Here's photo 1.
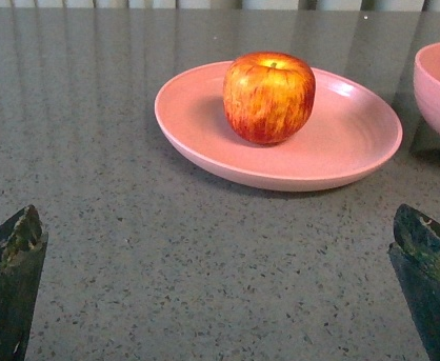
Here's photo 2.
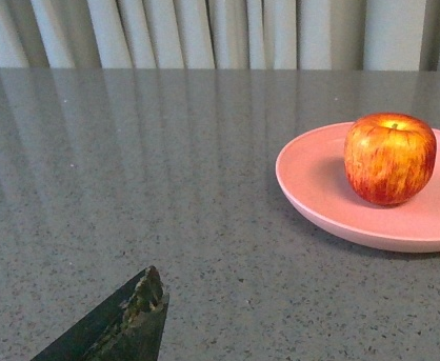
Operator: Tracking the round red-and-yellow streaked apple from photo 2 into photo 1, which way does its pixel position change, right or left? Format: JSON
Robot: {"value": "left"}
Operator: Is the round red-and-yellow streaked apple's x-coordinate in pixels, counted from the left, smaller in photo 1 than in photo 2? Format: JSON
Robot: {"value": "yes"}
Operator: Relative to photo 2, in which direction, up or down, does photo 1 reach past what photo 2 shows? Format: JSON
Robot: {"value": "down"}
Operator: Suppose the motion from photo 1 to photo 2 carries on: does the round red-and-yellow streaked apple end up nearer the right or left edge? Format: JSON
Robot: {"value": "right"}
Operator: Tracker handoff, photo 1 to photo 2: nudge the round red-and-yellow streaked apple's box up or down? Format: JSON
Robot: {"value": "down"}
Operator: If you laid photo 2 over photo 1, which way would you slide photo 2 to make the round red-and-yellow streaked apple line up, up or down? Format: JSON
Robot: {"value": "up"}
